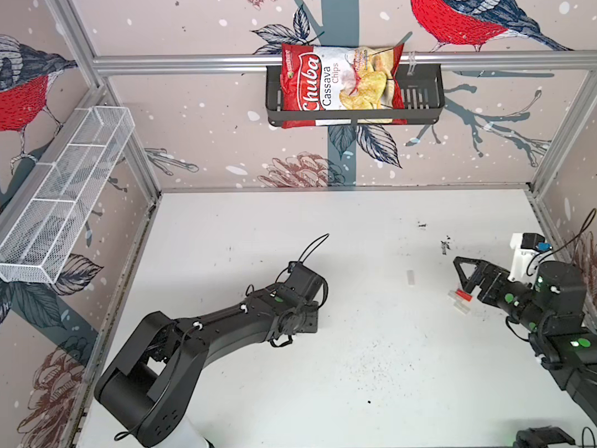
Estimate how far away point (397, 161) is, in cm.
121.8
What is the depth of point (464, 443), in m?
0.792
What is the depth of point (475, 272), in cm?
70.5
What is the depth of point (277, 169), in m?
1.232
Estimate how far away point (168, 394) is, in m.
0.450
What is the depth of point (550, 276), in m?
0.597
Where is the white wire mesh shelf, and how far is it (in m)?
(59, 208), 0.771 m
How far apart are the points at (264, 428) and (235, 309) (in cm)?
36.0
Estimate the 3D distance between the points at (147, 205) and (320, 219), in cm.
55.7
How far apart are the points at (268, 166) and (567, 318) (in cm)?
87.9
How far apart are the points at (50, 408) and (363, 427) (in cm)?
63.5
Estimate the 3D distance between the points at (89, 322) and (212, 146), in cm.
55.4
